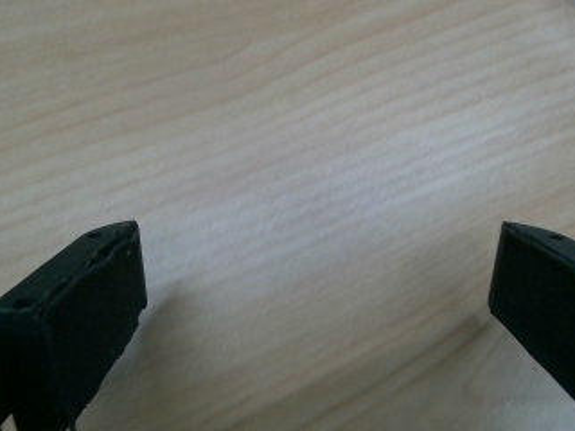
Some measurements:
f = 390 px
closer to camera (the spot at pixel (x=557, y=290) vs the spot at pixel (x=362, y=327)):
spot at pixel (x=557, y=290)
lens-to-spot at pixel (x=365, y=211) distance (centimeters):
11.6
spatial distance the spot at pixel (x=557, y=290) to the spot at pixel (x=538, y=349) (centimeters):
1.4
estimated depth of the spot at pixel (x=31, y=198) (centimeters):
11.5
farther target (the spot at pixel (x=538, y=349), the spot at pixel (x=415, y=228)):
spot at pixel (x=415, y=228)
distance from camera to the spot at pixel (x=392, y=164) (centimeters):
12.2
